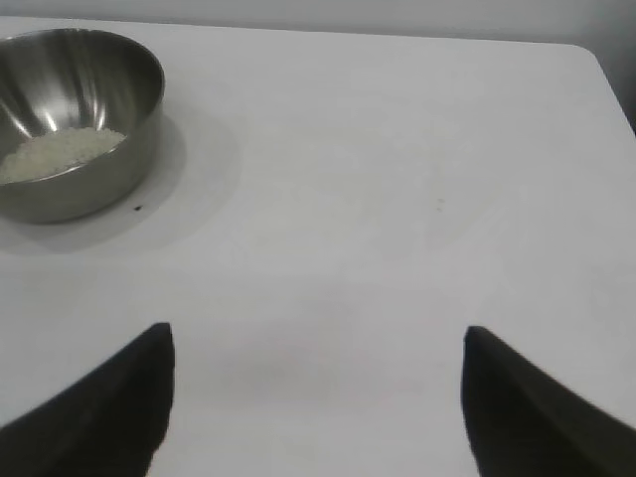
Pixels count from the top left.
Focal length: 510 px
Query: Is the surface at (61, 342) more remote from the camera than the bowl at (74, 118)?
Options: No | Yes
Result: No
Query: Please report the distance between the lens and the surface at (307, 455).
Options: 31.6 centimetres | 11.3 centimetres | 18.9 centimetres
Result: 31.6 centimetres
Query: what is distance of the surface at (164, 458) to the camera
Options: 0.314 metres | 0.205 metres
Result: 0.314 metres
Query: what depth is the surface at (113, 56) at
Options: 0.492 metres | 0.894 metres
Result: 0.492 metres
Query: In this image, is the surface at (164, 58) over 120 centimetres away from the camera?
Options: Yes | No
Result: No
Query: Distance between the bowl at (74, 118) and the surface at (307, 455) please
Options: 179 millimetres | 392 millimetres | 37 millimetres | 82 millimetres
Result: 392 millimetres
